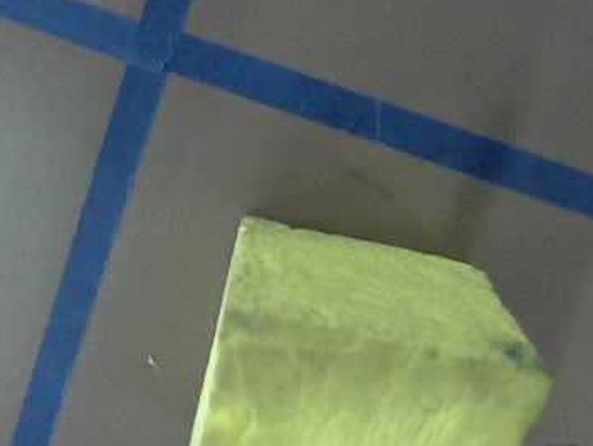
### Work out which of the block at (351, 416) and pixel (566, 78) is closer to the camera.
That would be the block at (351, 416).

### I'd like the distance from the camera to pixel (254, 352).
13.0 cm.

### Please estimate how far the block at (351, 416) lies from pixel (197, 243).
Estimated: 7.0 cm.

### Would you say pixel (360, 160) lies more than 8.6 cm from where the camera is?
Yes

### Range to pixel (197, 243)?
Pixel (197, 243) sits about 18.8 cm away.

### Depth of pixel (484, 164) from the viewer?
About 18.3 cm.

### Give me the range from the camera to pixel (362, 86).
Estimated at 17.7 cm.

